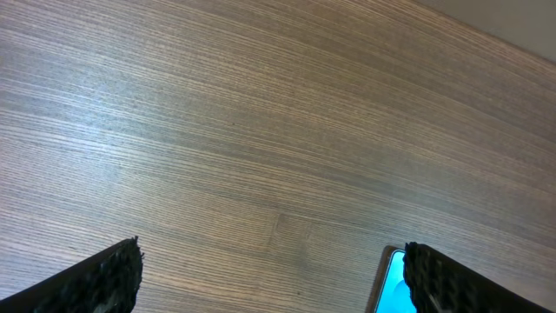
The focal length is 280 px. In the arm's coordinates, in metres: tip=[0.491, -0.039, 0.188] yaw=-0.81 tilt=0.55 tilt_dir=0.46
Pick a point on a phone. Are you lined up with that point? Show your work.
Phone: pixel (391, 298)
Going straight down, the gripper lands at: (242, 202)
Offset right in the image ≈ 0.168 m
Offset up in the image ≈ -0.110 m
Image right, in the arm's axes = (cos(yaw), sin(yaw)) = (cos(-0.81), sin(-0.81)) = (0.689, -0.724)
Image up, in the arm's axes = (-sin(yaw), cos(yaw)) = (0.724, 0.689)
Move = offset right × image right + offset up × image up = 0.168 × (0.689, -0.724) + (-0.110) × (0.724, 0.689) = (0.036, -0.197) m
Target = tip + move = (0.491, -0.039) + (0.036, -0.197) = (0.527, -0.236) m
Distance to move = √(0.036² + (-0.197)²) = 0.200 m
Lined up (within 0.02 m)? 0.200 ≥ 0.02, so no
